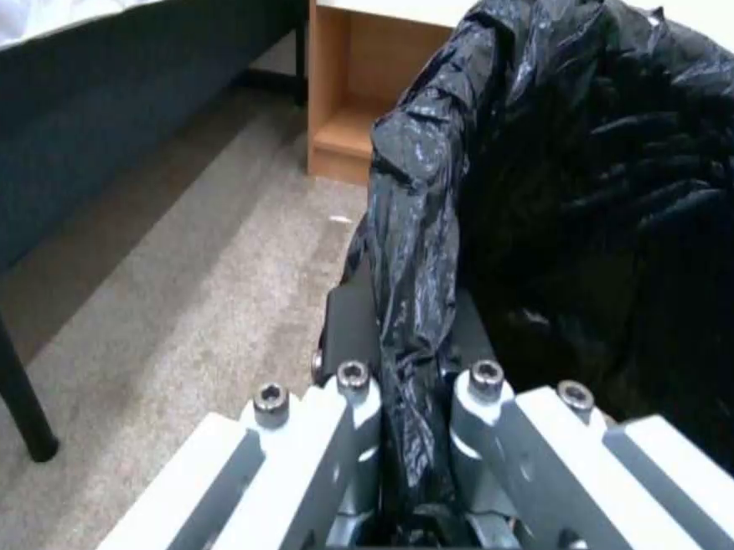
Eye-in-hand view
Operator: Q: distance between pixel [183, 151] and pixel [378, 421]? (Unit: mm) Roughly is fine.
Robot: 1021 mm.
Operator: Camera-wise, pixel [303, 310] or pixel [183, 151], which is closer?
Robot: Pixel [303, 310].
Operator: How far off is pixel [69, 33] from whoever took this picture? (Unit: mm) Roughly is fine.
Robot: 381 mm.
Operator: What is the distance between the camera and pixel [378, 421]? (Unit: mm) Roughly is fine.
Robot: 93 mm.
